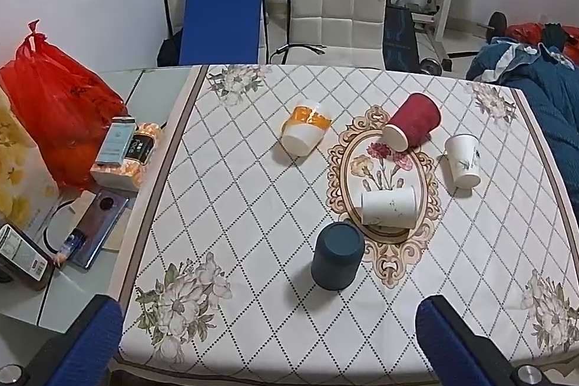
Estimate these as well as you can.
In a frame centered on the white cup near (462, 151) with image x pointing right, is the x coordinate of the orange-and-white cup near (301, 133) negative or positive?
negative
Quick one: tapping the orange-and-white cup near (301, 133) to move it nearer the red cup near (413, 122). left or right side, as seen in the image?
left
